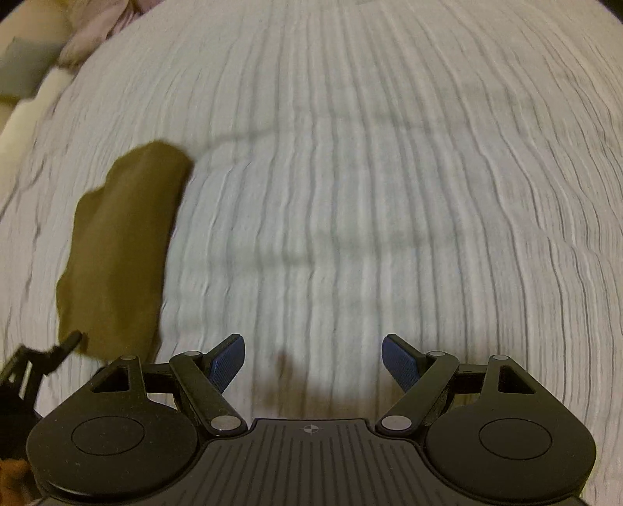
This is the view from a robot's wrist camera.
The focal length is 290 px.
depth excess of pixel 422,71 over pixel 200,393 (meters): 0.155
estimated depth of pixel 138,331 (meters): 0.228
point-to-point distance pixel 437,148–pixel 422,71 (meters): 0.103
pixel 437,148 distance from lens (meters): 0.202
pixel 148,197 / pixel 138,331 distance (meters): 0.135
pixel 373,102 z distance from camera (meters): 0.232
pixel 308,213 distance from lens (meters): 0.219
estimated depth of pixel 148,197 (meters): 0.263
